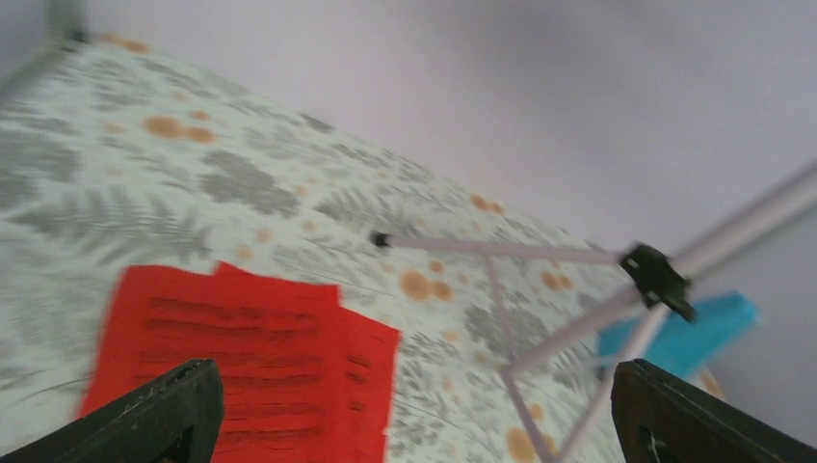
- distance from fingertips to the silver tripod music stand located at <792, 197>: 31 cm
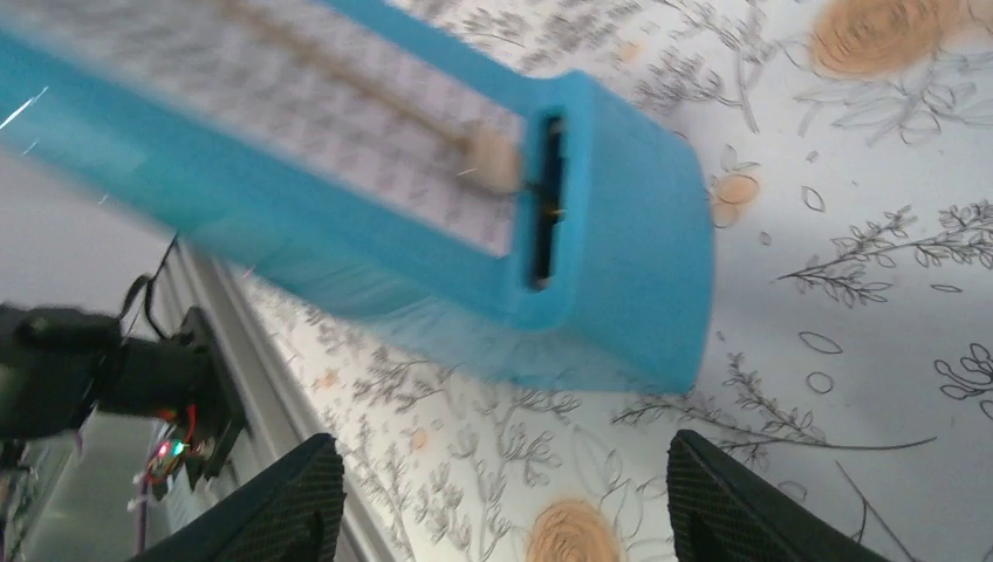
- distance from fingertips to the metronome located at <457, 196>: 6 cm
